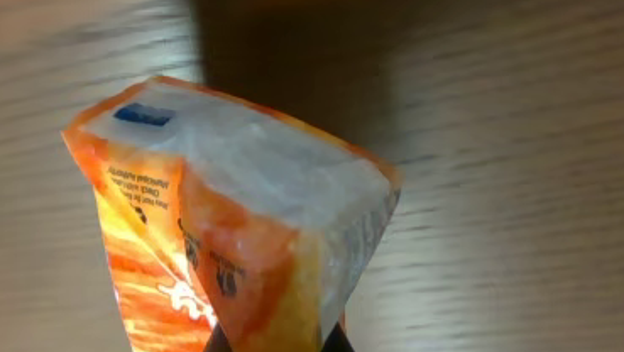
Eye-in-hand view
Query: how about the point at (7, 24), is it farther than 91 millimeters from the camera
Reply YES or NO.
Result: YES
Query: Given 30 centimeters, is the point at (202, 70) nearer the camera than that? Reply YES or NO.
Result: YES
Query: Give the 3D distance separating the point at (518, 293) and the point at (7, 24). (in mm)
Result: ~148 millimeters
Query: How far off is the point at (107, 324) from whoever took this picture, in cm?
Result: ~17.9 centimeters
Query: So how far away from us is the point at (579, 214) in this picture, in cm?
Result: ~14.1 centimeters
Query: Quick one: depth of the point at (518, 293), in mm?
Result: ~159 millimeters
